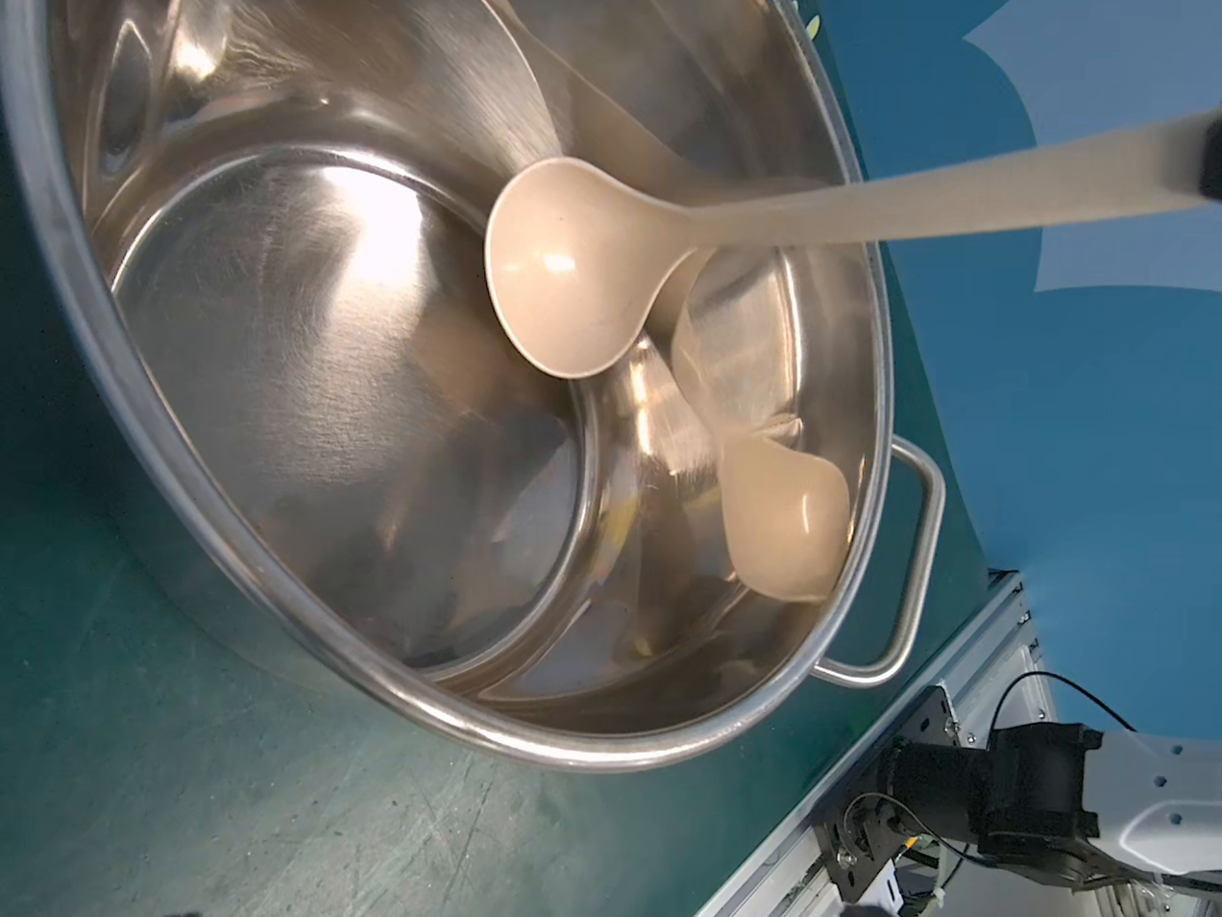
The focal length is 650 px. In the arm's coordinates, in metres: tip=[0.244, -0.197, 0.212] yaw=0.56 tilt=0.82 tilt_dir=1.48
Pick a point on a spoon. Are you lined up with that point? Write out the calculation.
Spoon: at (583, 243)
Spot straight below the gripper: (255, 742)
Offset right in the image: about 0.113 m
Offset up in the image: about 0.202 m
Image right, in the arm's axes = (cos(yaw), sin(yaw)) = (cos(0.56), sin(0.56)) = (0.847, 0.531)
Image up, in the arm's axes = (-sin(yaw), cos(yaw)) = (-0.531, 0.847)
Move = offset right * image right + offset up * image up = 0.113 * (0.847, 0.531) + 0.202 * (-0.531, 0.847) = (-0.012, 0.231) m
New position = tip + move = (0.244, -0.197) + (-0.012, 0.231) = (0.232, 0.034) m
Length of the move = sqrt((-0.012)^2 + 0.231^2) = 0.231 m
Lined up (within 0.02 m)? 0.231 >= 0.02, so no
